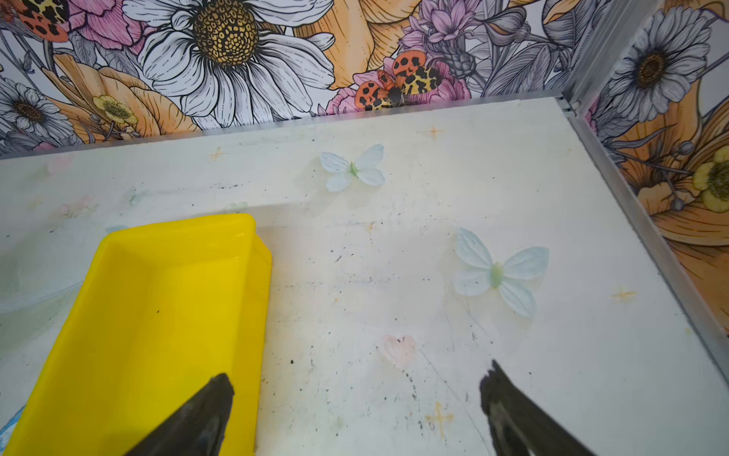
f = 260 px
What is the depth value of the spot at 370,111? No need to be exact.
Around 19 inches.

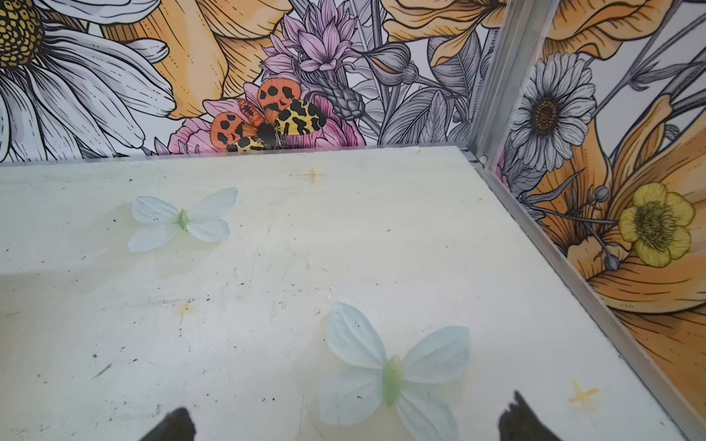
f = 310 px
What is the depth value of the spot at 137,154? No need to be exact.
Around 17 inches.

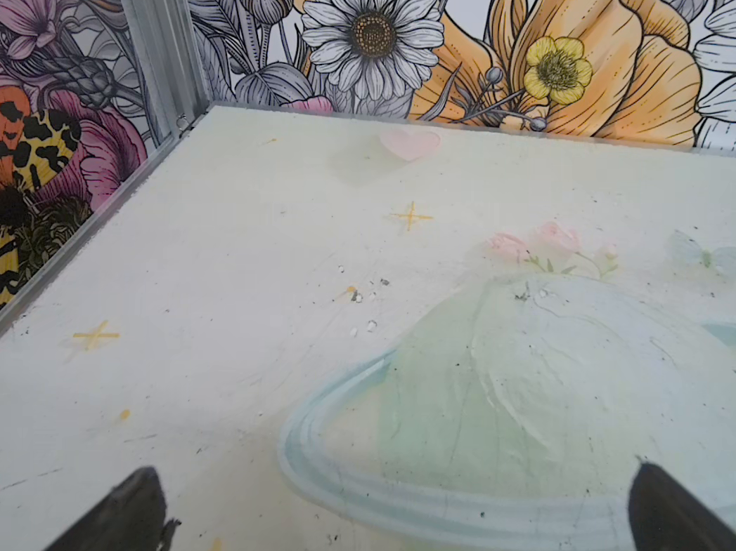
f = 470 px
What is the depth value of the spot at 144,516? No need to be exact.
Around 4 inches.

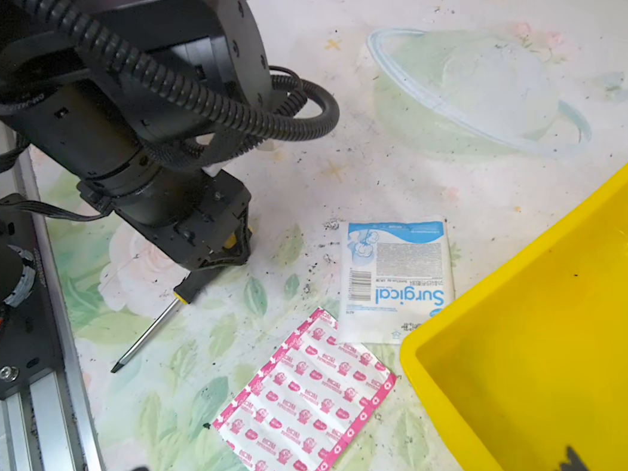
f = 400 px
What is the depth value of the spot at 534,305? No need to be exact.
Around 12 inches.

